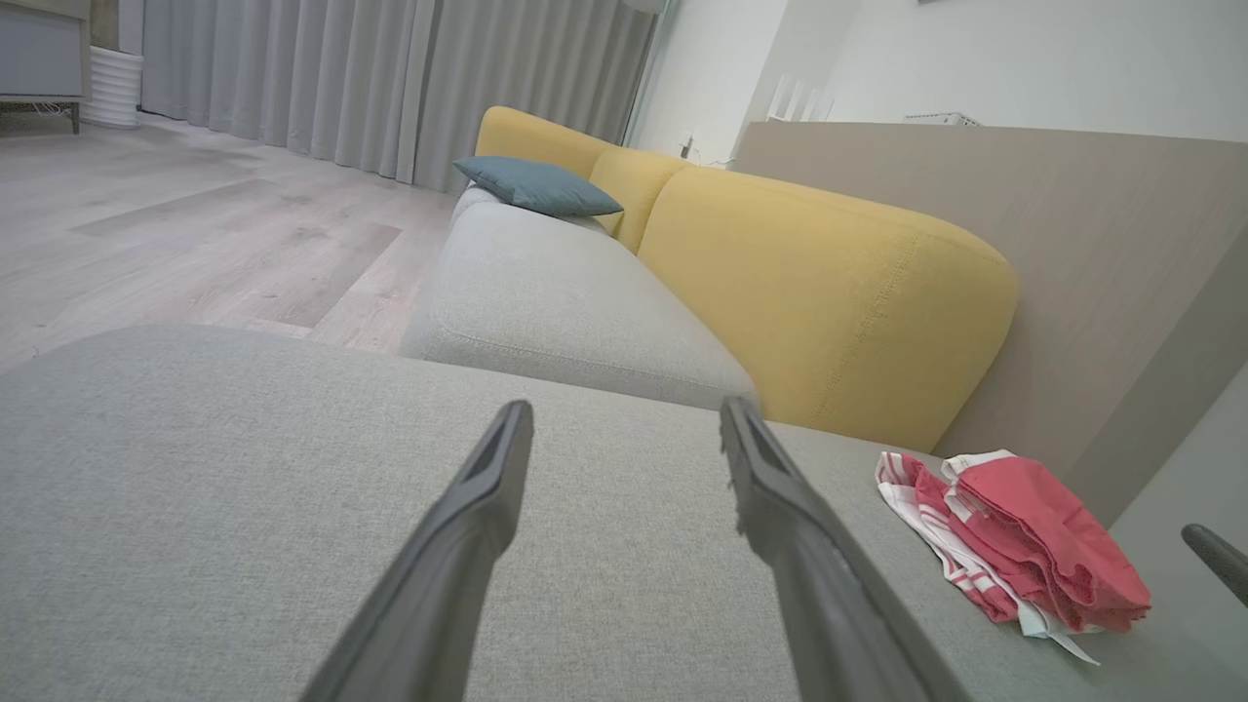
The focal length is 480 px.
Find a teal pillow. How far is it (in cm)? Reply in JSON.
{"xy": [534, 186], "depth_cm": 164.2}
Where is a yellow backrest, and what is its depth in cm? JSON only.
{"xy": [855, 298], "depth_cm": 72.1}
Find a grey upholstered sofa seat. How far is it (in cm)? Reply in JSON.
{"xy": [543, 305], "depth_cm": 73.6}
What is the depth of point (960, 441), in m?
0.828
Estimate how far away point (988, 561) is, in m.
0.392
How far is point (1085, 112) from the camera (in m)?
0.967
